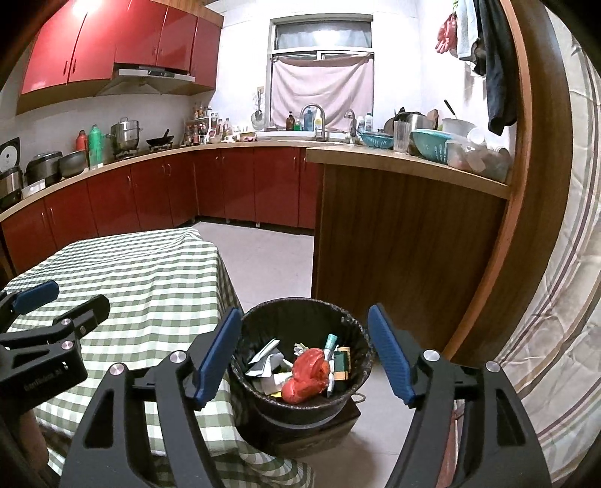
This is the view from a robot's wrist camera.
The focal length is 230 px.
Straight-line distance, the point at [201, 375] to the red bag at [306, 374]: 0.28 m.
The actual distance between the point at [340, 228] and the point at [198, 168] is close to 1.81 m.
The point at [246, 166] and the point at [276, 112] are 0.85 m apart.
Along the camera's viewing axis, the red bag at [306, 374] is 0.31 m out.
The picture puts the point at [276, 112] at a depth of 2.10 m.
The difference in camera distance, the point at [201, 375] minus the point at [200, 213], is -2.06 m.
